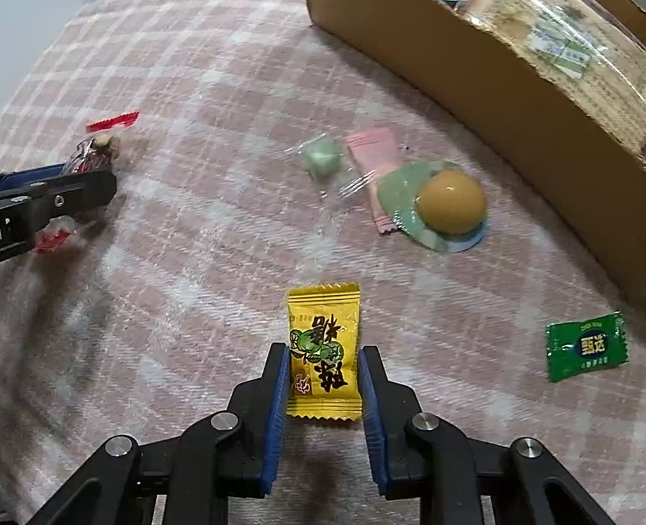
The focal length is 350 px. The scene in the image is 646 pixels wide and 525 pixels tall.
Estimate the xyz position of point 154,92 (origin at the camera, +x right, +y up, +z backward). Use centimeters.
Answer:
(-10.5, 10.6, -18.0)

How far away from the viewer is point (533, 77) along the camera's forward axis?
0.09 meters

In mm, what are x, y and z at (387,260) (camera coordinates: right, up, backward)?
(27, 1, -142)

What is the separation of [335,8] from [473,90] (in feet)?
0.29

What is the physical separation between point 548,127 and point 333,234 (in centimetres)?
10.1

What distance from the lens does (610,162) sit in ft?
0.29

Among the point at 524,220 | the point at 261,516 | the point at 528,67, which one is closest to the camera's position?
the point at 528,67

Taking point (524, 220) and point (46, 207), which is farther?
point (524, 220)

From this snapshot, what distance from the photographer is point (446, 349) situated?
131 millimetres

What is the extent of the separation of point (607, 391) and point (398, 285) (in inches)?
4.72

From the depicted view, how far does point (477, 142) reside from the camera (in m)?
0.15

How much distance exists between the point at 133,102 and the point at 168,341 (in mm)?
151

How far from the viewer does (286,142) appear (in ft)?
0.53

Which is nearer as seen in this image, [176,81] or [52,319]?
[52,319]

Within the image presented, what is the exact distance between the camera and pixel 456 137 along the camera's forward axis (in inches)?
6.10

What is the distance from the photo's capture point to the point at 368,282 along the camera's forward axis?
14.0 cm

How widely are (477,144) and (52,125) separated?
0.28 m

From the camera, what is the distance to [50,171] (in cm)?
14.3

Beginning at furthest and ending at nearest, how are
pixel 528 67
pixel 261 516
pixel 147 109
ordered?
pixel 147 109 → pixel 261 516 → pixel 528 67

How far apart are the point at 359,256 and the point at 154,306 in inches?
3.68

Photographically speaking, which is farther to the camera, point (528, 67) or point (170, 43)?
point (170, 43)

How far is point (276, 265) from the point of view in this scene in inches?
5.71

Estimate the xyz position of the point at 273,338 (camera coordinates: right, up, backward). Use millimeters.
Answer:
(-20, -31, -137)
